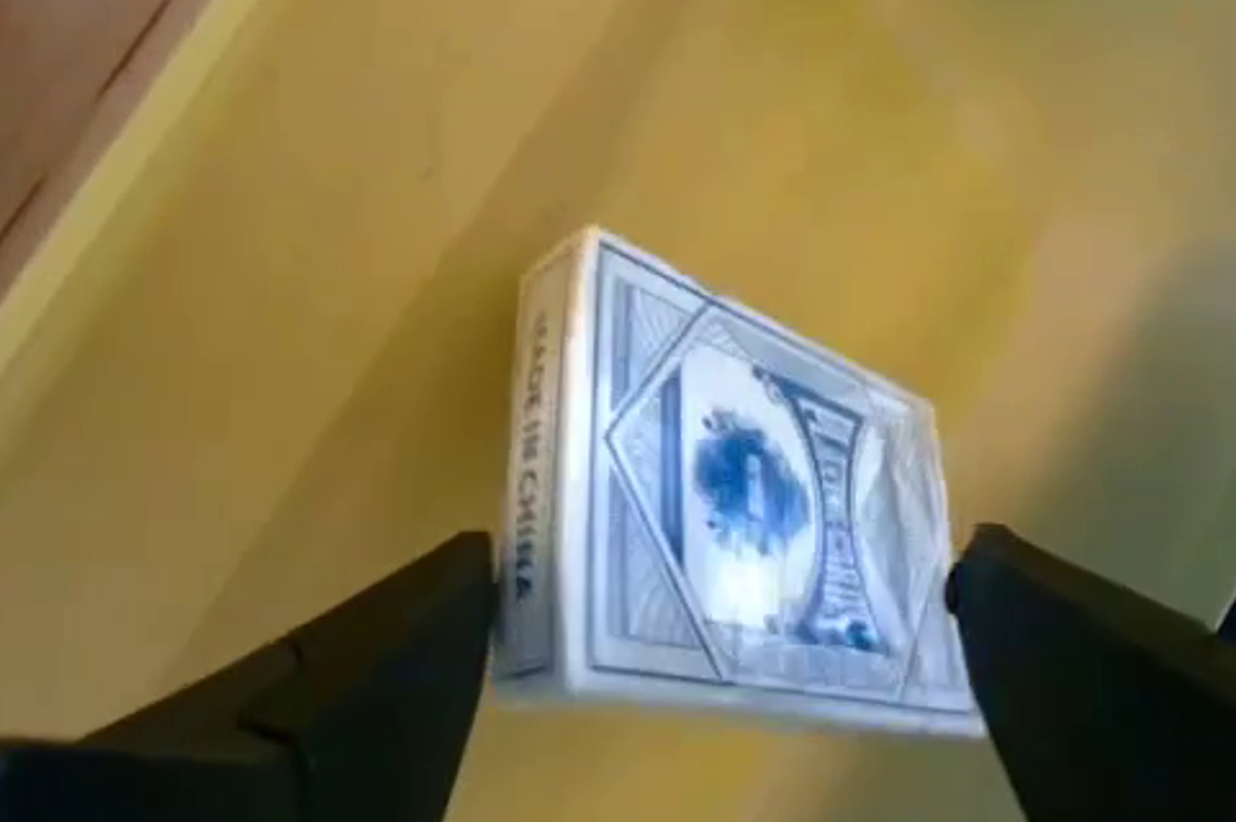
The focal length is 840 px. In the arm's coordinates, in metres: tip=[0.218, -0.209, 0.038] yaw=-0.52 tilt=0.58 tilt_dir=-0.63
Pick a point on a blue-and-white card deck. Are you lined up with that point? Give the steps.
Blue-and-white card deck: at (718, 512)
Where the gripper would land: (723, 561)
Gap right in the image ≈ 0.002 m
Gap up in the image ≈ 0.005 m
Image right, in the arm's axes = (cos(yaw), sin(yaw)) = (cos(-0.52), sin(-0.52)) = (0.868, -0.497)
Image up, in the arm's axes = (-sin(yaw), cos(yaw)) = (0.497, 0.868)
Move = gap right × image right + gap up × image up = 0.002 × (0.868, -0.497) + 0.005 × (0.497, 0.868) = (0.004, 0.003) m
Target = tip + move = (0.218, -0.209) + (0.004, 0.003) = (0.222, -0.206) m
Distance to move = √(0.004² + 0.003²) = 0.005 m
Lined up (within 0.02 m)? 0.005 < 0.02, so yes
